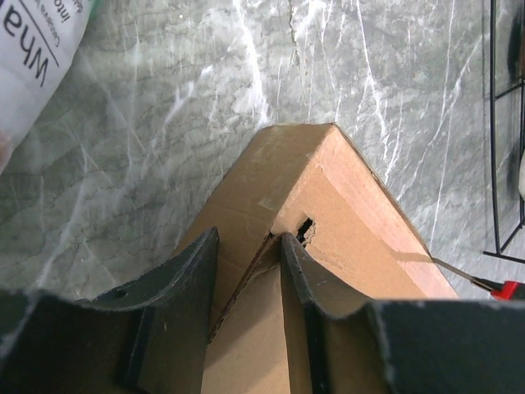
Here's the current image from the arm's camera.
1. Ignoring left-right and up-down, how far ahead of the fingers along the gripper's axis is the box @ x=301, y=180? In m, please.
Estimated 0.018 m.
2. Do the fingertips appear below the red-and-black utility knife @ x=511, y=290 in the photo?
No.
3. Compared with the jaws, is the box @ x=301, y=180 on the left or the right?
My answer: right.
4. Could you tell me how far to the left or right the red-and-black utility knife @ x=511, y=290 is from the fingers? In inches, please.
6.1 in to the right, approximately.
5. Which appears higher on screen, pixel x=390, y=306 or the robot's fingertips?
The robot's fingertips are higher in the image.
